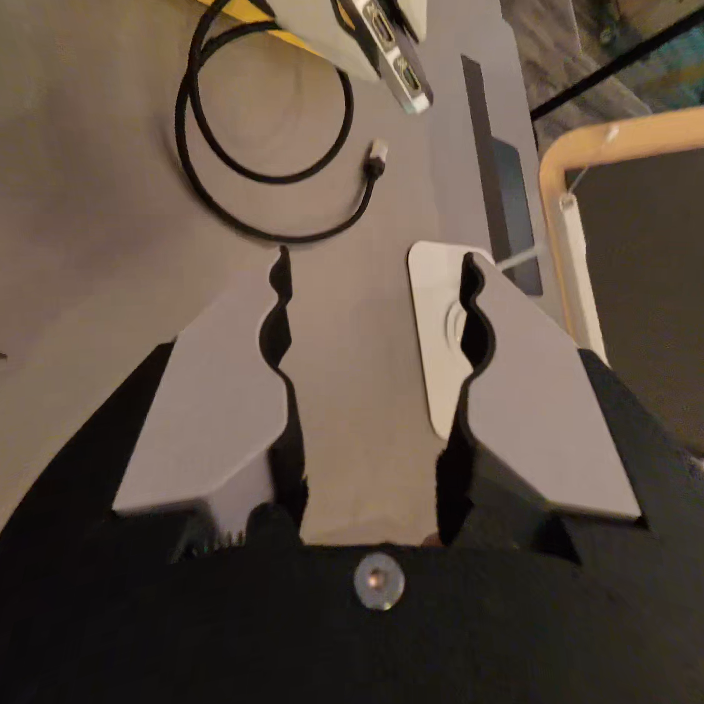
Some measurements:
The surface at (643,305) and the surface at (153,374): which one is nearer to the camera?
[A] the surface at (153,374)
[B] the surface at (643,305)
A
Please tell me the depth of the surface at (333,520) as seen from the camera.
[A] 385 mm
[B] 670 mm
A
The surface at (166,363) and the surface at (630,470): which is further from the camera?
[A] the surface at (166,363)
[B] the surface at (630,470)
A
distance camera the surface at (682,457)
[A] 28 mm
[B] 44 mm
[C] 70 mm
C
